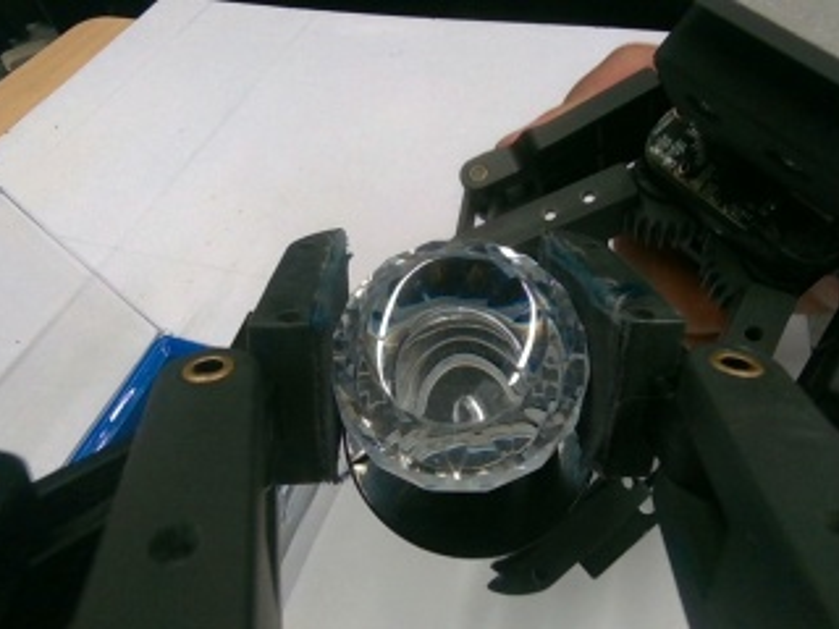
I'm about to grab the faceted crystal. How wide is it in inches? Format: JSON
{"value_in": 1.5}
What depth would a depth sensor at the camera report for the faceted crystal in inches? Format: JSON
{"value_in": 3.6}
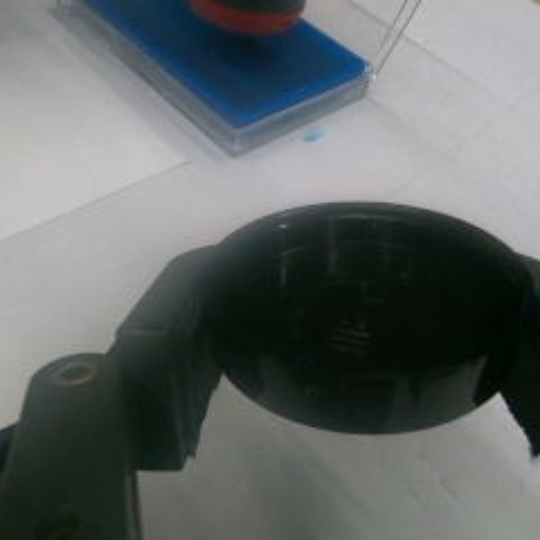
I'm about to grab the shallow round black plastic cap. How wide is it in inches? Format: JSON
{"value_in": 2.2}
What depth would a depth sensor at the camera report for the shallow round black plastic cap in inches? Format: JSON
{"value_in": 4.4}
